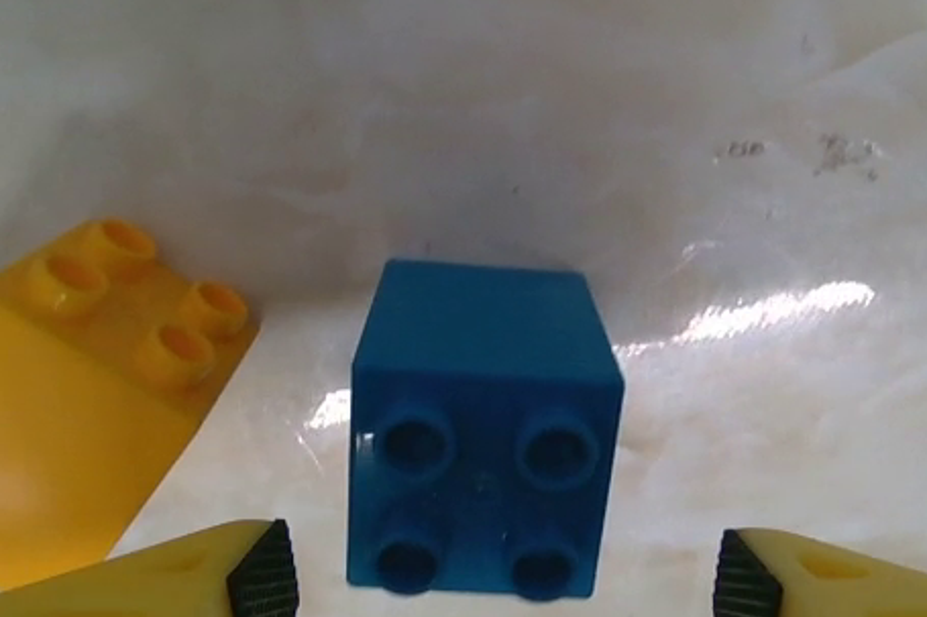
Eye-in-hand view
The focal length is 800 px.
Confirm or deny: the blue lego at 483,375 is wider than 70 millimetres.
no
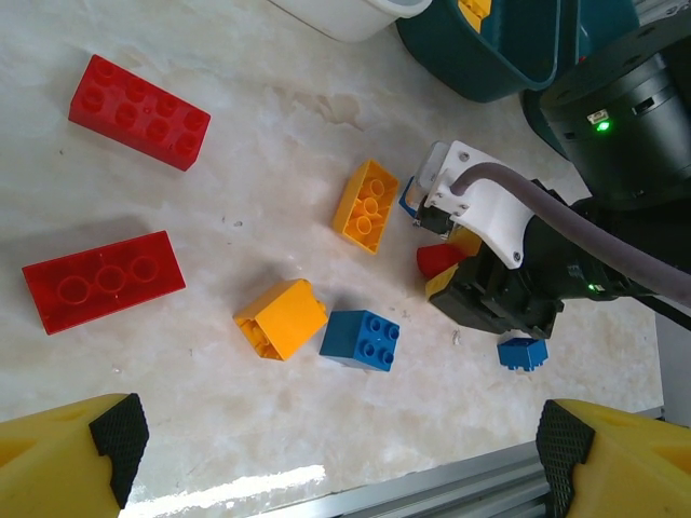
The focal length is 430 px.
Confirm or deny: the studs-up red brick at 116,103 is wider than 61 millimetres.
no
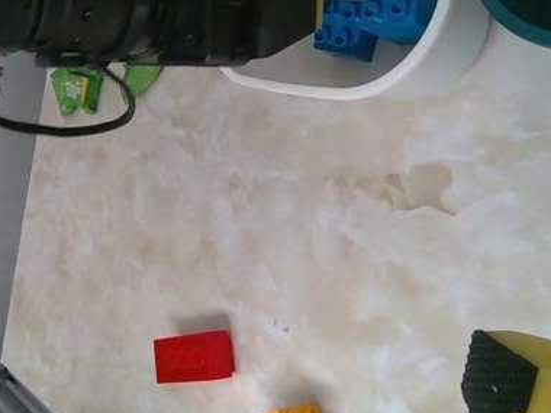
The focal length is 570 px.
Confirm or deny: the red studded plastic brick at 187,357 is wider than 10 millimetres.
yes
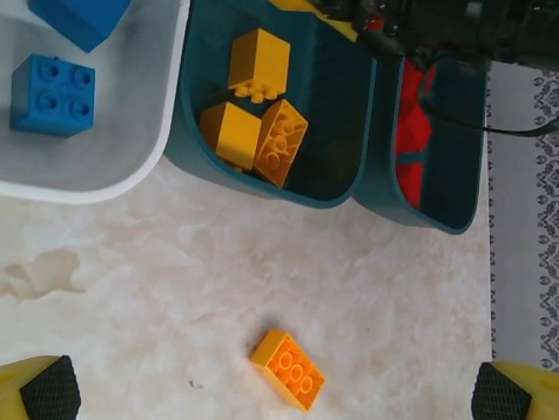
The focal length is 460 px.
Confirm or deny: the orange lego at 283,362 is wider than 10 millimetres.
yes
